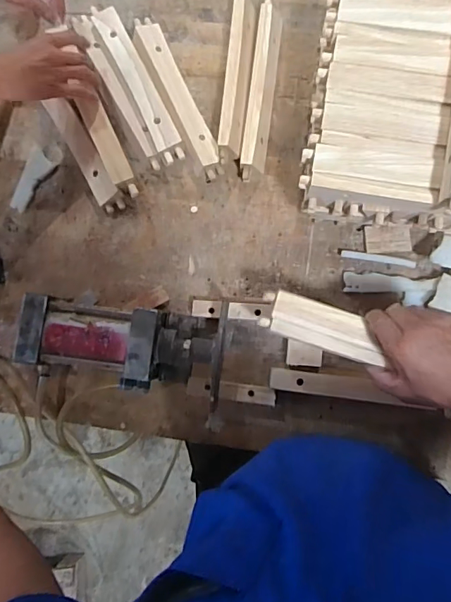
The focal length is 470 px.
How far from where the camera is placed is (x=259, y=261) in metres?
0.708

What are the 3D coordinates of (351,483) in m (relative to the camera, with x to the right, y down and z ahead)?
(0.116, 0.167, 0.430)

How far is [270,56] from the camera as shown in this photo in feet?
2.326

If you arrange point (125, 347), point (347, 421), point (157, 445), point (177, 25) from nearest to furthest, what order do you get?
point (125, 347) → point (347, 421) → point (177, 25) → point (157, 445)

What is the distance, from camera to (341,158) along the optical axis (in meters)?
0.552

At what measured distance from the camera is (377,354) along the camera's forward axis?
0.569 m

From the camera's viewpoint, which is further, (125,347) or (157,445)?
(157,445)

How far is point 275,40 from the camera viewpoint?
71.6cm

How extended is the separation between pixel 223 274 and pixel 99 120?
0.292 metres

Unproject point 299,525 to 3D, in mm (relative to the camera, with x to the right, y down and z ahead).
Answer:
(59, 178, 372)

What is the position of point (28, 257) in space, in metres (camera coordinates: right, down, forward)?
(-0.310, -0.068, 0.739)

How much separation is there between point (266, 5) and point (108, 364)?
577 mm

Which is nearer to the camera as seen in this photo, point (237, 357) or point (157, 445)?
point (237, 357)

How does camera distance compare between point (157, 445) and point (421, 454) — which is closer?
point (421, 454)

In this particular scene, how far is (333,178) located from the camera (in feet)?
1.818

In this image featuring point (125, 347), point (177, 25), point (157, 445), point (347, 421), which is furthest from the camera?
point (157, 445)

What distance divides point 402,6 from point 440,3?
46mm

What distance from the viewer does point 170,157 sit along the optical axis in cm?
70.0

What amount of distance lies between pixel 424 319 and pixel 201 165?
387 millimetres

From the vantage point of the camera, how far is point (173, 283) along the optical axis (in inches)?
28.22

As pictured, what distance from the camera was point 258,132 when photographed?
69.6 cm

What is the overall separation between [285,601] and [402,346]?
11.71 inches

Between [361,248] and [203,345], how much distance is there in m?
0.276
